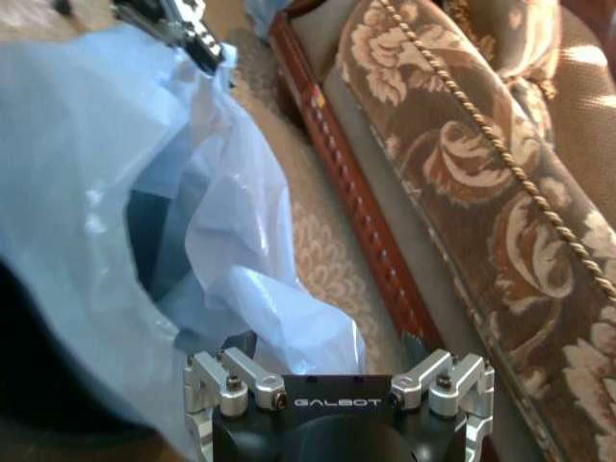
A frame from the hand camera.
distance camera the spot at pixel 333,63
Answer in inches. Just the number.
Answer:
34
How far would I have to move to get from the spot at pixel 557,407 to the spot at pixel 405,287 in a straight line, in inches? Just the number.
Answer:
12
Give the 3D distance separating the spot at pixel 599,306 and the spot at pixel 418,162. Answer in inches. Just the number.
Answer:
13
